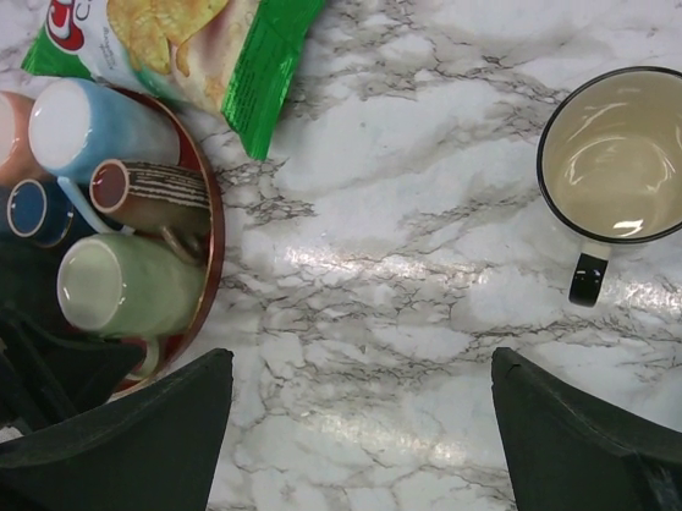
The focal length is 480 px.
The blue cup at pixel (43, 219) sits, compared with the handle at pixel (592, 263), to the left in the photo.
Looking at the image, the handle at pixel (592, 263) is positioned relative to the pink cup at pixel (11, 164) in this vertical direction: down.
Since the pink cup at pixel (11, 164) won't move, the mug at pixel (636, 149) must go to the left in the image to meet it.
Distance to the camera of the pink cup at pixel (11, 164), compared with the handle at pixel (592, 263): farther.
Along the image's vertical axis, the mug at pixel (636, 149) is displaced from the handle at pixel (592, 263) in this direction: up.
the handle at pixel (592, 263) is the destination; in depth from the camera, the blue cup at pixel (43, 219) goes closer
